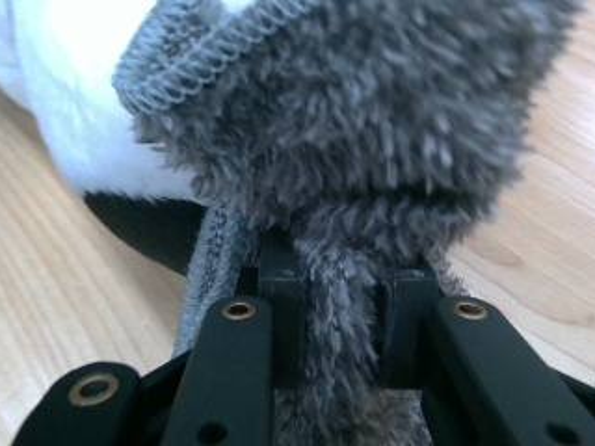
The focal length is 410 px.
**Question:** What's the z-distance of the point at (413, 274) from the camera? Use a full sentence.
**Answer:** The estimated depth of the point at (413, 274) from the camera is 7.6 cm.

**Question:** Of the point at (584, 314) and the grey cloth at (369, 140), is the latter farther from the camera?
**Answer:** no

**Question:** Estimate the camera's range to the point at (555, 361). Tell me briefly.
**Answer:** The depth of the point at (555, 361) is 15.1 cm.

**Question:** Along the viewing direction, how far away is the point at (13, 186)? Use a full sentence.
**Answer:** From the lens, the point at (13, 186) is about 20.7 cm away.

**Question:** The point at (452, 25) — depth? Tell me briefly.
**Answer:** The camera depth at the point at (452, 25) is 6.4 cm.

